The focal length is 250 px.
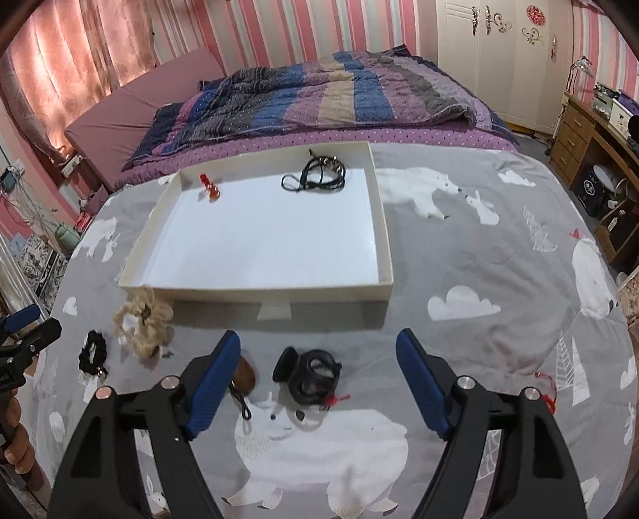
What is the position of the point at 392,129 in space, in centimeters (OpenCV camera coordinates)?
(29.9, -53.1, 91.1)

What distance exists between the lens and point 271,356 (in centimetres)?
22.0

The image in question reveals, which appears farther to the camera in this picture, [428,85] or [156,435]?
[428,85]

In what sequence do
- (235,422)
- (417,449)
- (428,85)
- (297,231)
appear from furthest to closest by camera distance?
1. (428,85)
2. (297,231)
3. (235,422)
4. (417,449)

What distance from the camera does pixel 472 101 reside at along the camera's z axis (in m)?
0.907

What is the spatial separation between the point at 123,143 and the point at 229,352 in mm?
1834

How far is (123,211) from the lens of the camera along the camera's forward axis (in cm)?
41.6

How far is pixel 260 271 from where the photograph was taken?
0.907 feet

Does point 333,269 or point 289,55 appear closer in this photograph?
point 333,269

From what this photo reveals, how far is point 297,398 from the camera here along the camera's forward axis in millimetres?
174

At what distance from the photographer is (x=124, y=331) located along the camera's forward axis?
224mm

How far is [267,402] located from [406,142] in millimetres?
990

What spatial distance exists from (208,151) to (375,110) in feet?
2.634

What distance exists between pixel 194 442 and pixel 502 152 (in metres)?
0.628

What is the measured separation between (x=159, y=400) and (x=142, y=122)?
2.008 meters

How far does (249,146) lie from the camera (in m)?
1.024

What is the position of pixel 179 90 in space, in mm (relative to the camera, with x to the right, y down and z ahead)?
(-1218, -1485, 1592)

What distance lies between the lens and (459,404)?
65mm

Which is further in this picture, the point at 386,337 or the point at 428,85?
the point at 428,85

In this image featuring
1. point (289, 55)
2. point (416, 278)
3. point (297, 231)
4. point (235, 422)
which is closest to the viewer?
point (235, 422)

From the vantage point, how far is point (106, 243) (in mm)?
366

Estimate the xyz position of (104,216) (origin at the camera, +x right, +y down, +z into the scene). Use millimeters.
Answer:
(-504, -105, 430)

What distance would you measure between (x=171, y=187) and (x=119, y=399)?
0.396 meters
